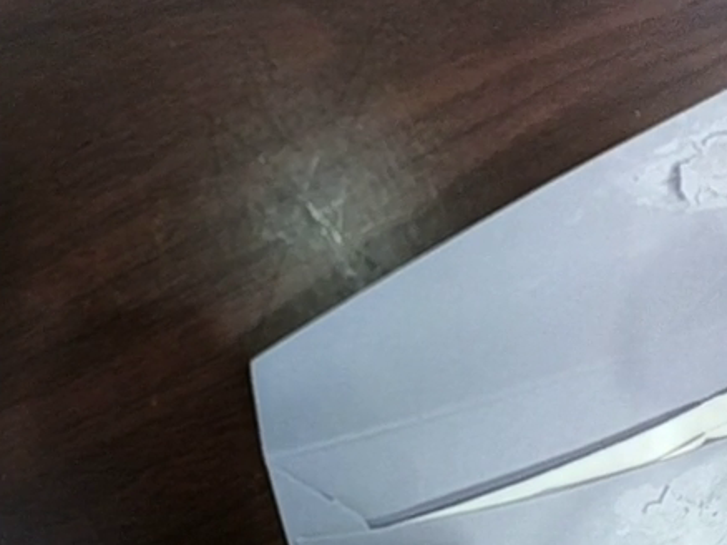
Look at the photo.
How far apart are the letter at (673, 441) and the spot at (674, 407) in real space, point to point? Reply in plain English.
Answer: Roughly 8 millimeters.
How far apart are the spot at (20, 309) and the spot at (50, 326) in real space, point to point? Reply in plain English.
Answer: Roughly 7 millimeters.
How far apart are the spot at (427, 208) and the spot at (100, 218) in real space, point to point? Reply in plain English.
Answer: Roughly 60 millimeters.
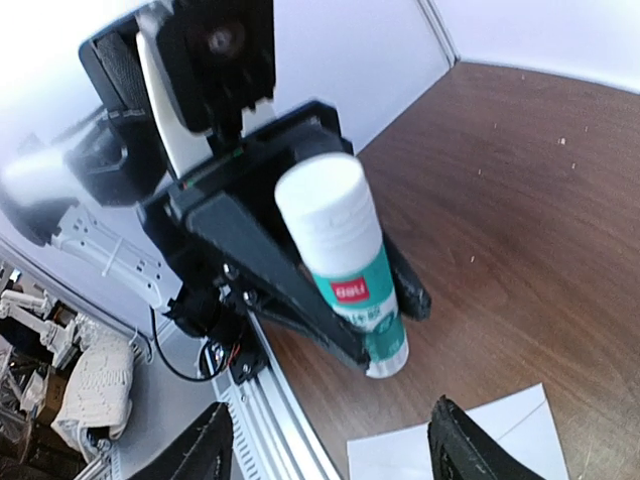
How far apart are the spot at (515, 298) and the green label at (360, 296) in real space, point to point? Reply in plain English.
Answer: Roughly 315 millimeters.
How far apart are the spot at (400, 440) and the spot at (373, 354) in real space, point to point? Reply in plain English.
Answer: Roughly 270 millimeters.
How far apart are the spot at (76, 235) and the spot at (340, 225) in real space, point to point? Reply in plain English.
Answer: Roughly 426 millimeters.
